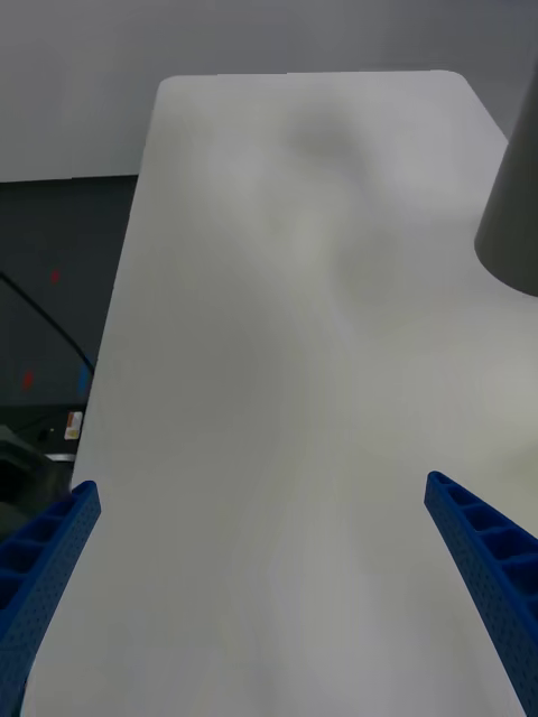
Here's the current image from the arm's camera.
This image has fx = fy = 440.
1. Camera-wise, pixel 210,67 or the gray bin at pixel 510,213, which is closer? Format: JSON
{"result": "gray bin at pixel 510,213"}
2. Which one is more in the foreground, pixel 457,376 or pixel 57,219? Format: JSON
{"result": "pixel 457,376"}
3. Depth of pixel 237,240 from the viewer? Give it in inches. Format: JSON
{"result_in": 22.7}
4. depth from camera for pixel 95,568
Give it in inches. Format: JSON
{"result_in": 13.5}
